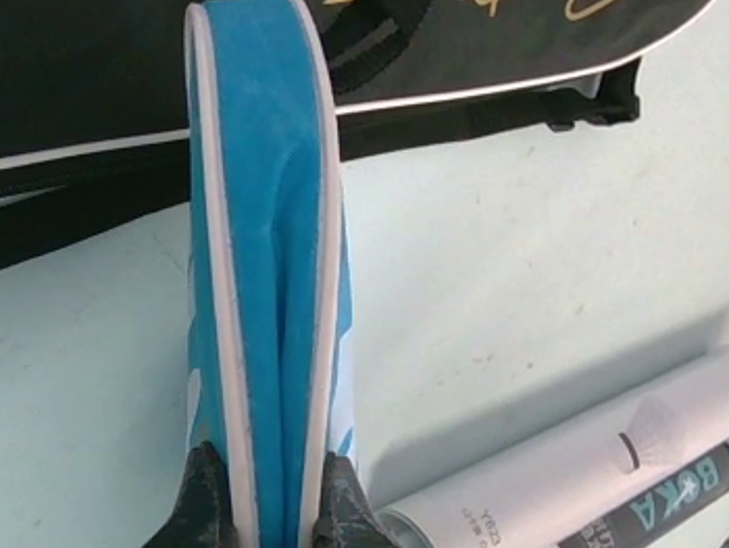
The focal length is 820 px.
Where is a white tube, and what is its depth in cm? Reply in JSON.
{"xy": [511, 505], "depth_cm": 46.4}
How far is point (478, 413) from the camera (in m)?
0.494
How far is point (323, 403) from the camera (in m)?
0.112
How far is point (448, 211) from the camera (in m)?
0.400
